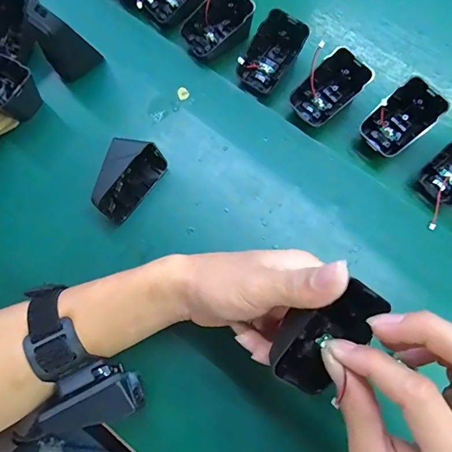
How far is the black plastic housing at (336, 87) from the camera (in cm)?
34.7
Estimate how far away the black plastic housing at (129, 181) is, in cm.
32.2
